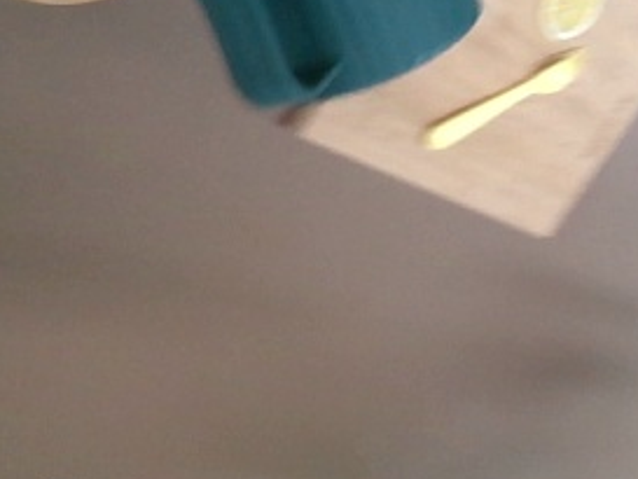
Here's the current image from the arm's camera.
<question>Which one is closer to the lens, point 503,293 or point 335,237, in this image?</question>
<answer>point 335,237</answer>
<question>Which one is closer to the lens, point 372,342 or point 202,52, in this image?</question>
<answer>point 202,52</answer>
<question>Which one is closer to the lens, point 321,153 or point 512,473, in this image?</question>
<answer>point 321,153</answer>
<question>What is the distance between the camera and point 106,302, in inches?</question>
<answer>25.0</answer>
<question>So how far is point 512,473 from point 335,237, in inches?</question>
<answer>21.2</answer>
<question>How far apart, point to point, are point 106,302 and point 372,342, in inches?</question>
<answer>10.5</answer>
